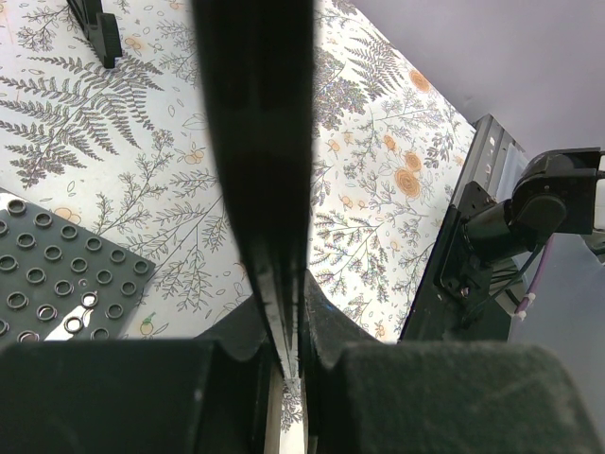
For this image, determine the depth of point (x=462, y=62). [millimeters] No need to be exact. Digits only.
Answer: 588
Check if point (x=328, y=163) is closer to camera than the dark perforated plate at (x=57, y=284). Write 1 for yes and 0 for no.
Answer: 0
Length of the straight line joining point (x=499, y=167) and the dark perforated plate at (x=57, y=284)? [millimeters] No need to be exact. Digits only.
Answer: 605
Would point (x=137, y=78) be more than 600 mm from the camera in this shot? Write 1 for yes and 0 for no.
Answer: 0
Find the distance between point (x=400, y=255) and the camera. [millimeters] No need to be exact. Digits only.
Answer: 388
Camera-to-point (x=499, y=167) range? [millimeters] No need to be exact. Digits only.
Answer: 582
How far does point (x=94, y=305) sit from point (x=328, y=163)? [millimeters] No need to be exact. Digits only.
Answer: 257
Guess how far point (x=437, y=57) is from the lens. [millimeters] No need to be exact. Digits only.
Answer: 598
